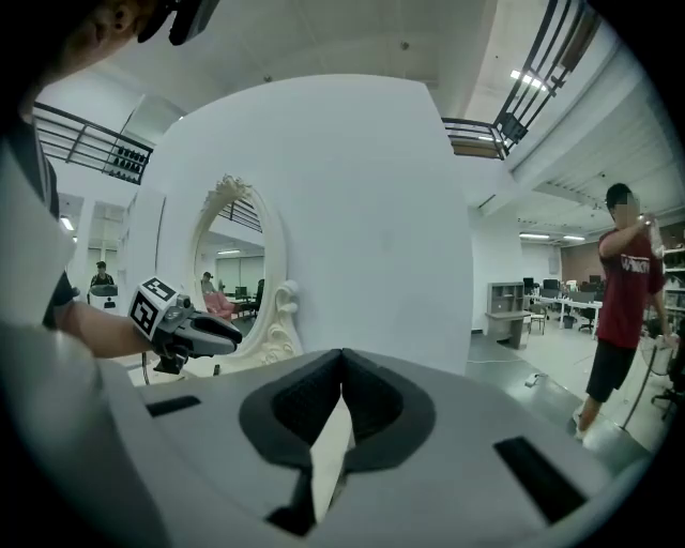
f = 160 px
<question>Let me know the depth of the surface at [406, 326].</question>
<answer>41.8 cm or so.</answer>
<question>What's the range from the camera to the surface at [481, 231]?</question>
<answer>The camera is 268.9 cm from the surface at [481, 231].</answer>
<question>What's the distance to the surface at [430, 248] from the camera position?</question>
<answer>That's 41.0 cm.</answer>
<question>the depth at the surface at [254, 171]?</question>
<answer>Roughly 55.8 cm.</answer>
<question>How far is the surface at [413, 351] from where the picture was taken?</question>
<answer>It's roughly 40.9 cm from the lens.</answer>
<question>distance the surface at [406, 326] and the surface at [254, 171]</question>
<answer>Estimated: 79.7 cm.</answer>
